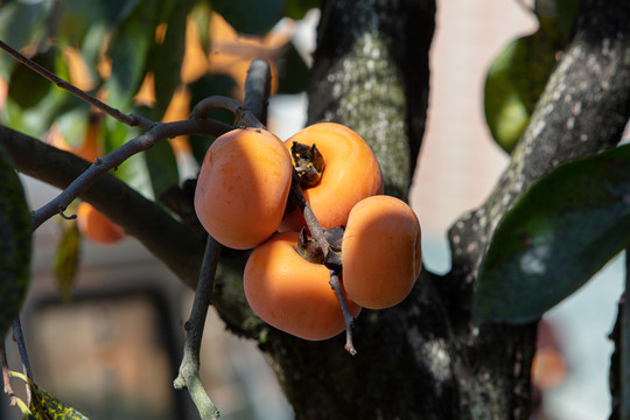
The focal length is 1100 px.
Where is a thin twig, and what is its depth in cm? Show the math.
Position in the image: (119, 160)
Endpoints: (33, 214), (212, 120)
Size in pixels = √((212 − 33)² + (214 − 120)²) = 202 px
True size ≈ 12.3 cm
Depth = focal length × true size / size in pixels = 1100 × 12.3 / 202 = 67.0 cm
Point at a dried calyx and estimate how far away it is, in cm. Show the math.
Position in the image: (316, 250)
Endpoints: (298, 244), (340, 251)
Size in pixels = √((340 − 298)² + (251 − 244)²) = 43 px
True size ≈ 2.6 cm
Depth = focal length × true size / size in pixels = 1100 × 2.6 / 43 = 66.5 cm
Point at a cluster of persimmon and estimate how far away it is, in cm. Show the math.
Position in the image: (286, 235)
Endpoints: (216, 141), (398, 302)
Size in pixels = √((398 − 216)² + (302 − 141)²) = 243 px
True size ≈ 14.8 cm
Depth = focal length × true size / size in pixels = 1100 × 14.8 / 243 = 67.0 cm
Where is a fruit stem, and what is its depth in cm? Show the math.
Position in the image: (308, 215)
Endpoints: (293, 168), (327, 254)
Size in pixels = √((327 − 293)² + (254 − 168)²) = 92 px
True size ≈ 5.6 cm
Depth = focal length × true size / size in pixels = 1100 × 5.6 / 92 = 67.0 cm
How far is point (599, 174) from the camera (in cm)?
65.9
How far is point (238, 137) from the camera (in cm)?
67.8
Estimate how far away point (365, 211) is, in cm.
66.1
